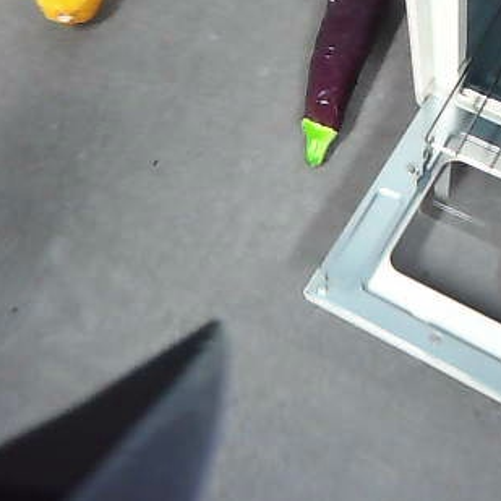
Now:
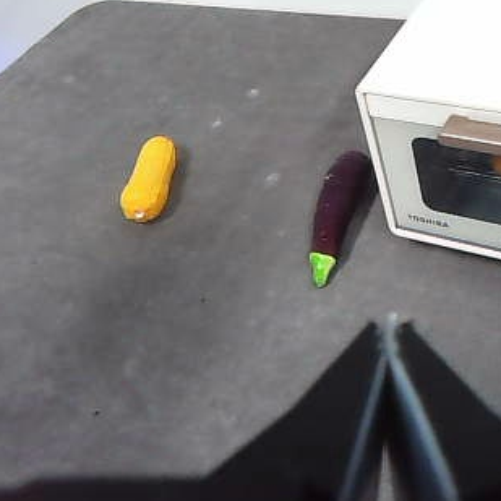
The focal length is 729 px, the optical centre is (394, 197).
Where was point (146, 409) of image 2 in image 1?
[81, 314]
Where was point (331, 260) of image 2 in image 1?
[331, 132]
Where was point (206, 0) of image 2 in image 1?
out of view
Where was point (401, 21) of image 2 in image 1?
out of view
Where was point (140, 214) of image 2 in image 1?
[65, 18]
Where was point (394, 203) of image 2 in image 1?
[430, 75]
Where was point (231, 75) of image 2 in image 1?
out of view
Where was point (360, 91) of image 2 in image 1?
out of view
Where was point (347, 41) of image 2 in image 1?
out of view
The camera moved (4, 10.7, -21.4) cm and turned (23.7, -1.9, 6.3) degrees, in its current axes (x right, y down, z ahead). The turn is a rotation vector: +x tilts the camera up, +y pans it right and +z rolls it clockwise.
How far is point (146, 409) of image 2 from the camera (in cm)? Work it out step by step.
In image 1: (81, 314)
Lens distortion: small
Corrected for the turn = (81, 314) rotated by (-23.7, 1.9, -6.3) degrees = (90, 704)
Shift in y = 704 - 409 = 295 px
Pixels from centre = 704 - 197 = 507 px
Depth = (focal length × move down - pixels from centre × move ahead) / shift = (729 × 10.7 - 507 × (-21.4)) / 295 = (7800.3 - (-10849.8)) / 295 = 18650.1 / 295 = 63.2 cm
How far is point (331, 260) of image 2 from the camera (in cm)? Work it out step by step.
In image 1: (331, 132)
Lens distortion: small
Corrected for the turn = (331, 132) rotated by (-23.7, 1.9, -6.3) degrees = (363, 448)
Shift in y = 448 - 260 = 188 px
Pixels from centre = 448 - 197 = 251 px
Depth = (focal length × move down - pixels from centre × move ahead) / shift = (729 × 10.7 - 251 × (-21.4)) / 188 = (7800.3 - (-5371.4)) / 188 = 13171.7 / 188 = 70.1 cm
